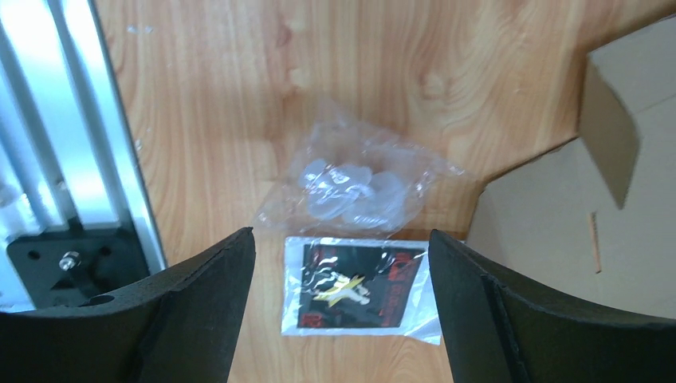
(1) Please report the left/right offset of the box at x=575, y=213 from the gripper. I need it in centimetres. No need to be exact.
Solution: 16 right
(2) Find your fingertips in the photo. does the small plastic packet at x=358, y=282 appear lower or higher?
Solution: lower
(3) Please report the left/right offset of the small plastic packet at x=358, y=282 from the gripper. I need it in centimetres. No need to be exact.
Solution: 1 right
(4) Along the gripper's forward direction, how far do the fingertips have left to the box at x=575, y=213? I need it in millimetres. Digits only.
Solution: 57
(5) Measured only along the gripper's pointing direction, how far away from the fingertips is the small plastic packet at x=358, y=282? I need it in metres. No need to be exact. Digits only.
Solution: 0.02
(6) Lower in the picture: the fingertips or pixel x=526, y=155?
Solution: the fingertips
